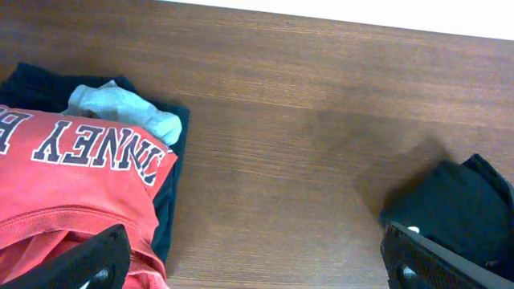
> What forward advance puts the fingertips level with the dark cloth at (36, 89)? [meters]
The approach-axis offset between the TCP and the dark cloth at (36, 89) is 0.267 meters.
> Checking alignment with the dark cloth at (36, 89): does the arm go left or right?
To line up with the dark cloth at (36, 89), the gripper must shift left.
